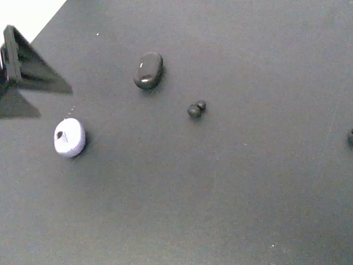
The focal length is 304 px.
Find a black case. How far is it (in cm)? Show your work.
Location: (148, 70)
Endpoints: (138, 68), (162, 74)
Size in the image = sqrt((162 - 138)^2 + (74 - 68)^2) = 25 px
True size: about 3.8 cm
Distance = focal length * true size / size in the image = 304 * 3.8 / 25 = 46.2 cm
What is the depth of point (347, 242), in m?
0.270
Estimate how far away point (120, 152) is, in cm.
41.6
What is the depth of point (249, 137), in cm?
35.8
